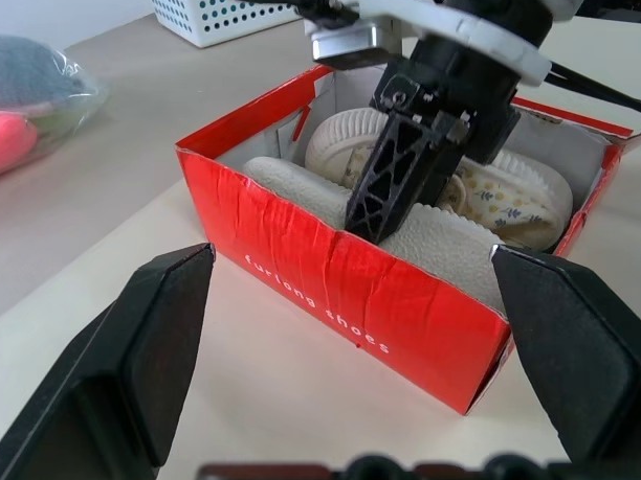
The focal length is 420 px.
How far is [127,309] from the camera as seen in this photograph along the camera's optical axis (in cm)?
6.8

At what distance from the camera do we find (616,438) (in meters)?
0.062

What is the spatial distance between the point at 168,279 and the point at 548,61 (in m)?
0.166

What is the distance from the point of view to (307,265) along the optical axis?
0.205 metres

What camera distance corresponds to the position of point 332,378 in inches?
8.12

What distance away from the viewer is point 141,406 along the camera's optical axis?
6.3cm

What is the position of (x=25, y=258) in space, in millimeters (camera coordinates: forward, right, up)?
(283, -204, -13)

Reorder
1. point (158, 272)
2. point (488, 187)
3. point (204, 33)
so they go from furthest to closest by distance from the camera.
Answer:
1. point (204, 33)
2. point (488, 187)
3. point (158, 272)

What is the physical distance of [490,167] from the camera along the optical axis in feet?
0.777

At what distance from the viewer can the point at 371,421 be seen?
19.0cm

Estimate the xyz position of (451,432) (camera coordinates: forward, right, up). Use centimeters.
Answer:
(18.3, 5.9, -8.7)

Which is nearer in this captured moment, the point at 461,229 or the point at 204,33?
the point at 461,229

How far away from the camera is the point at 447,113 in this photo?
173 mm

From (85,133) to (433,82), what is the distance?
0.356 m

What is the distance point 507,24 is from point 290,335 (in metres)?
0.177

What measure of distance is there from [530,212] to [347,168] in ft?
0.379
